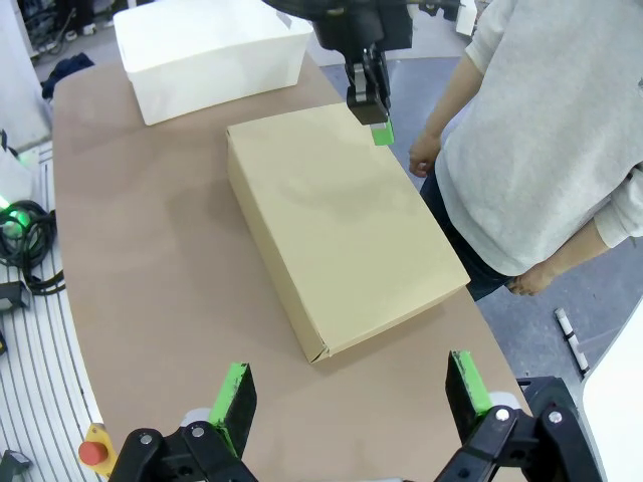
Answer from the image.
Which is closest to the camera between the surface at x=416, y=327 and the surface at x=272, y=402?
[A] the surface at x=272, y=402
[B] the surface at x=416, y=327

A

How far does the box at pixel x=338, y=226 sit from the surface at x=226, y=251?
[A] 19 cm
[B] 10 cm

A

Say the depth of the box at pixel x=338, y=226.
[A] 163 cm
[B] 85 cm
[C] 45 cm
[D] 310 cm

C

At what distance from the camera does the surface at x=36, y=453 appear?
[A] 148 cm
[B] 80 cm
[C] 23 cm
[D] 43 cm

D

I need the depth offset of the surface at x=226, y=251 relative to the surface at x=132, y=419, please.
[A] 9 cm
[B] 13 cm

B

